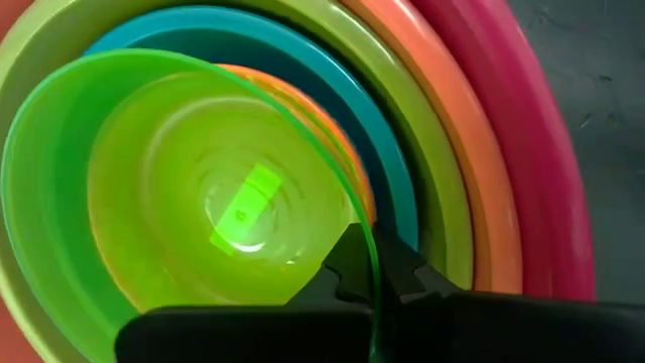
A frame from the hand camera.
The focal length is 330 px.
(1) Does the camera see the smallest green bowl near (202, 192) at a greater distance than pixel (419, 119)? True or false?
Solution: True
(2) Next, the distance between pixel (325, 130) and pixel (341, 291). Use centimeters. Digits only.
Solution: 5.3
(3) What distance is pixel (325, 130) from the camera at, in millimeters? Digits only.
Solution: 100
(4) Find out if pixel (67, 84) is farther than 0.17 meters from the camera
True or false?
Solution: False
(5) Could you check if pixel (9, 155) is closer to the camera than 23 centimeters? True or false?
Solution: True
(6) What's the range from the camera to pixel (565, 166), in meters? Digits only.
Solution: 0.086
